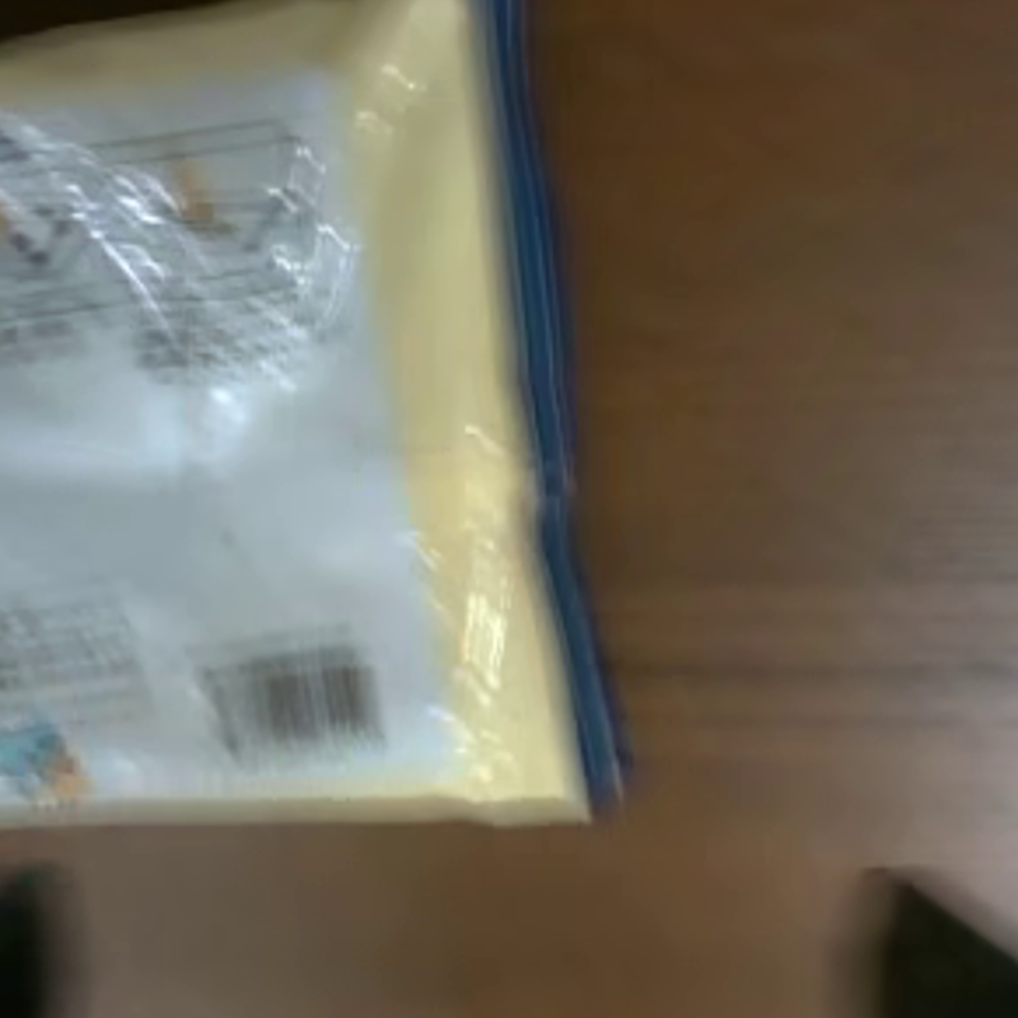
What length does the barcode seen at (292, 697) have? Tell me briefly. Estimated 2 centimetres.
